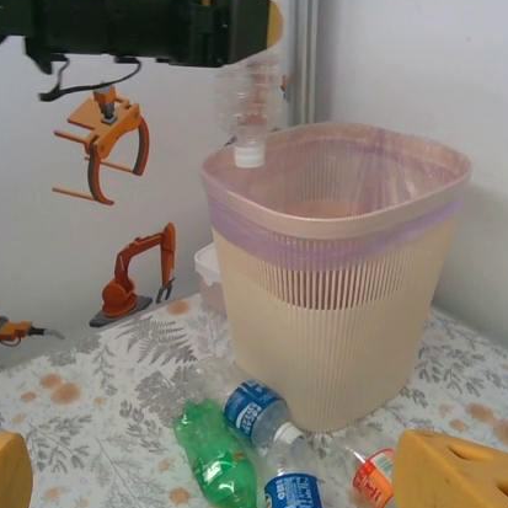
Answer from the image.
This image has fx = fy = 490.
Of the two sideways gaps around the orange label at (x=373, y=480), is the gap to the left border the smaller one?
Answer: No
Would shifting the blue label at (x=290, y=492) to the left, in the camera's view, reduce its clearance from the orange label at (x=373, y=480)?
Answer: No
